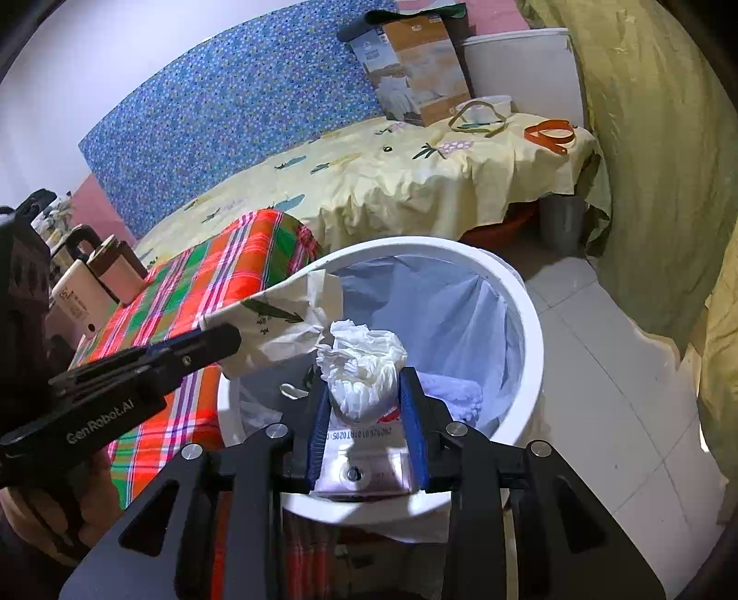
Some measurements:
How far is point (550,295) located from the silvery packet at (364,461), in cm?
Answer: 86.5 centimetres
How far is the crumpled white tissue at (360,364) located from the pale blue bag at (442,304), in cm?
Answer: 16.5 centimetres
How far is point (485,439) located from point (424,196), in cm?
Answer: 58.7 centimetres
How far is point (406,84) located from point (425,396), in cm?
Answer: 121.1 centimetres
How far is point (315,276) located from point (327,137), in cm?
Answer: 135.4 centimetres
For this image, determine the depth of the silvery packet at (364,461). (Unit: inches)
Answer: 4.6 inches
